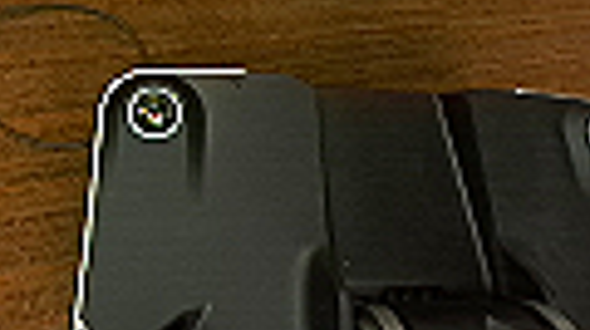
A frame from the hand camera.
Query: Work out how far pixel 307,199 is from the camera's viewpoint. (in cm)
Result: 45.3 cm.
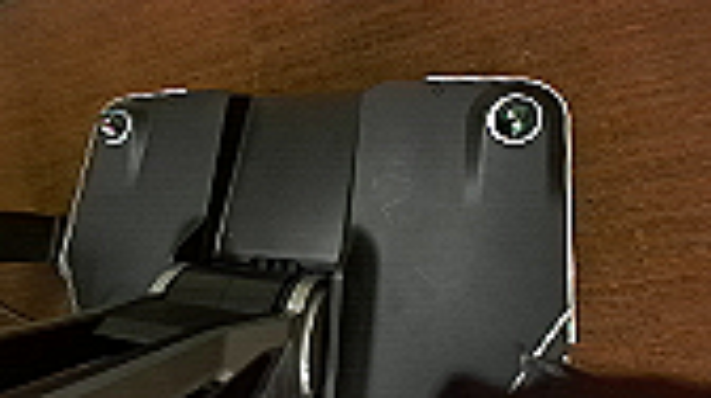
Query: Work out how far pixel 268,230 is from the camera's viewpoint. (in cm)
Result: 49.2 cm.
